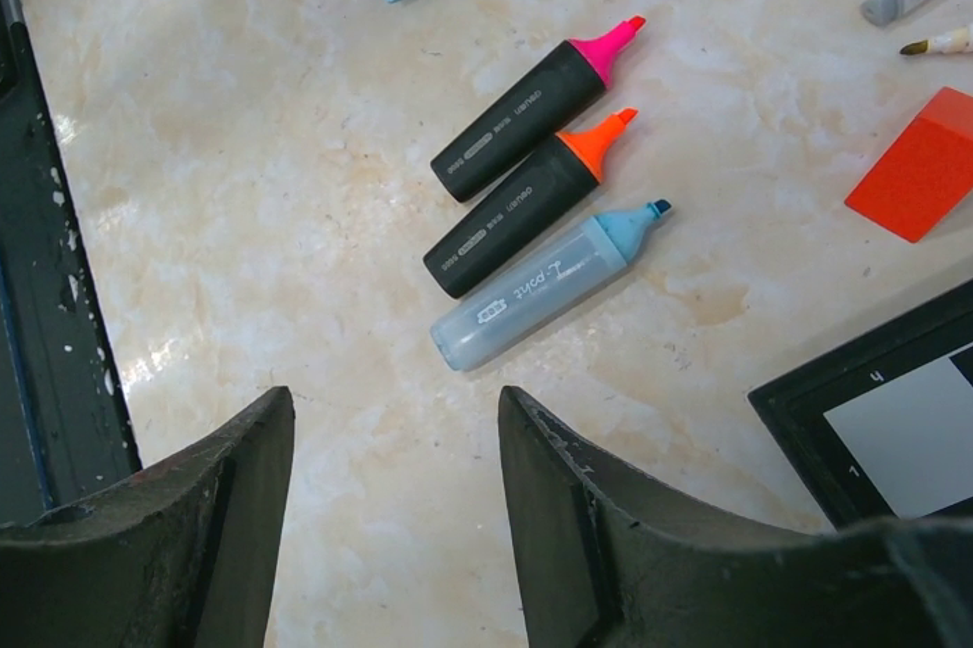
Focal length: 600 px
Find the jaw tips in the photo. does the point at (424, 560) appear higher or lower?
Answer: In the photo, the point at (424, 560) appears lower than the jaw tips.
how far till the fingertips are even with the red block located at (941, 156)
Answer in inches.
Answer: Still 2.9 inches.
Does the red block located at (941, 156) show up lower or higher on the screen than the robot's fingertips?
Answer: The red block located at (941, 156) is higher in the image.
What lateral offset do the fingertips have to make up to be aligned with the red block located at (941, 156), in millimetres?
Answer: Just about 165 millimetres right.
